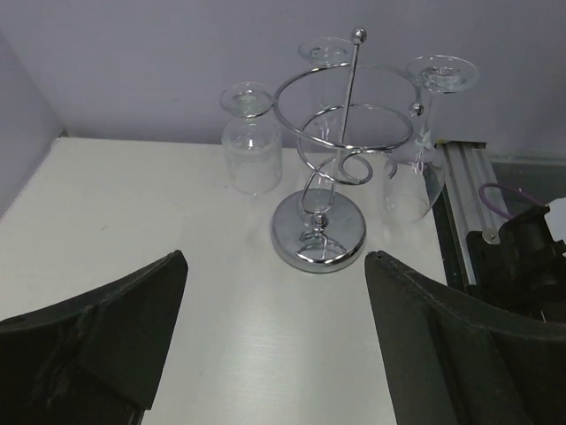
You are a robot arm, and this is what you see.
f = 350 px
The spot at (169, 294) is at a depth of 14 centimetres.
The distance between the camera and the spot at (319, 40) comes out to 43 centimetres.
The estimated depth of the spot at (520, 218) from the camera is 40 centimetres.
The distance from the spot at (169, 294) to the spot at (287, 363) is 33 centimetres.
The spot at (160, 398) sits 40 centimetres from the camera.
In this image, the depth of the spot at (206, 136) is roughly 69 centimetres.
